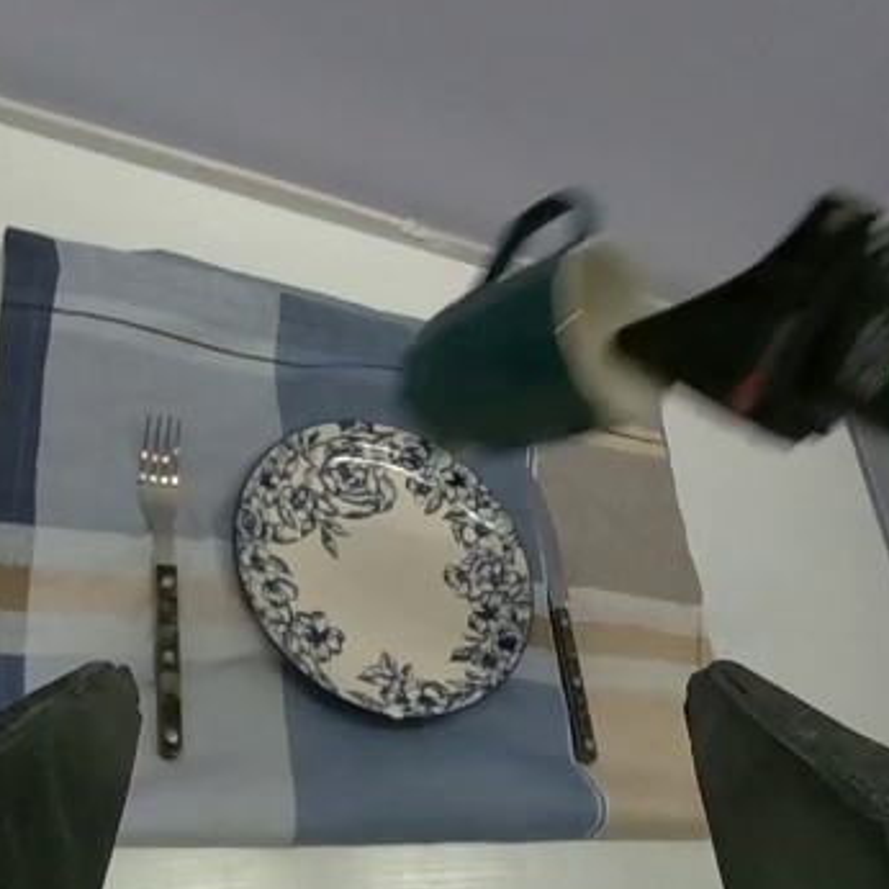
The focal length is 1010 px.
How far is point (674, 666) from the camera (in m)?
0.763
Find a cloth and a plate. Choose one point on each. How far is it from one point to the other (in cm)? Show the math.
Cloth: pixel (116, 337), depth ≈ 64.6 cm
Plate: pixel (384, 569), depth ≈ 66.9 cm
Offset in the image plane ≈ 22.7 cm
Depth offset = 66.9 − 64.6 = 2.3 cm
Straight-line distance = √(offset in the image plane² + depth offset²) = √(22.7² + 2.3²) = 22.8 cm
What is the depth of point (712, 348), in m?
0.438
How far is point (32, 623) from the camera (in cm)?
54.2
